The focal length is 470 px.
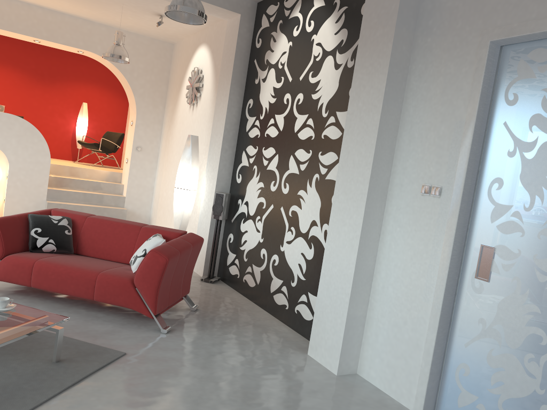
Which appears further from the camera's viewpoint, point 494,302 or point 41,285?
point 41,285

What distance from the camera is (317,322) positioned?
3.89 m

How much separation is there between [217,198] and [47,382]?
3189 millimetres

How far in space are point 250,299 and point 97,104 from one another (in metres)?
7.66

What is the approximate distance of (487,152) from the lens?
3018 mm

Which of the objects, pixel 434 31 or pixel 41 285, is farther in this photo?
pixel 41 285

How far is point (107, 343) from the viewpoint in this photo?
140 inches

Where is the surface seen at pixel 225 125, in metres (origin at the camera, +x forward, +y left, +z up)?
(5.89, 0.60, 0.99)

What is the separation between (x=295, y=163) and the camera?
188 inches

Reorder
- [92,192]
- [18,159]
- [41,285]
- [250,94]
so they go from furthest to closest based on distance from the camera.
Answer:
[92,192], [18,159], [250,94], [41,285]

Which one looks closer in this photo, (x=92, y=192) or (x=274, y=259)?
(x=274, y=259)

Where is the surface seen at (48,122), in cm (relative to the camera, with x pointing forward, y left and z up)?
(1056, 501, 184)

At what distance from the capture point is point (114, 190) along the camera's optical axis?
878 cm

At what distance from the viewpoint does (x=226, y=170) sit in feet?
19.6

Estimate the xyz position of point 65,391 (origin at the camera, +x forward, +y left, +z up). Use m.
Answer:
(2.79, 1.22, -1.10)

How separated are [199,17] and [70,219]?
2327mm

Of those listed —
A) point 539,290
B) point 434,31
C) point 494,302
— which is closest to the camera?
point 539,290

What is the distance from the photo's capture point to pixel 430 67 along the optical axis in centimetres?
338

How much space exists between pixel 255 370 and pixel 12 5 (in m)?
7.05

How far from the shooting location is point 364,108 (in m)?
3.65

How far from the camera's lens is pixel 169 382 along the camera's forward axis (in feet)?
10.2

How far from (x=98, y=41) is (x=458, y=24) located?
6.64 metres

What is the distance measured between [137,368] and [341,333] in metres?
1.50
